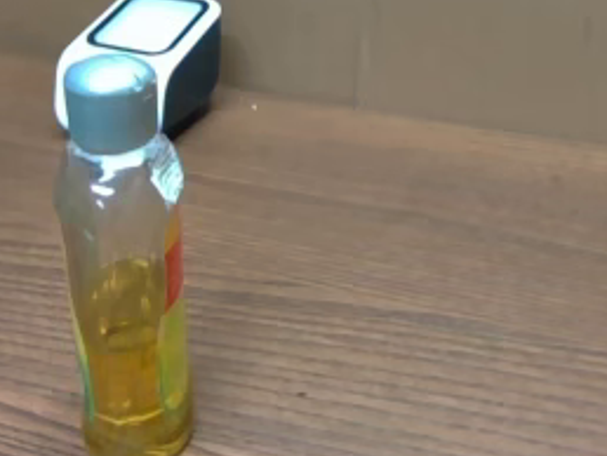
<question>Looking at this photo, what's the depth of the bottle at (121, 182)? Use a full sentence.</question>
<answer>In this image, the depth of the bottle at (121, 182) is roughly 0.263 meters.</answer>
<question>Is the width of the silver cap above 0.016 meters? Answer yes or no.</question>
<answer>yes</answer>
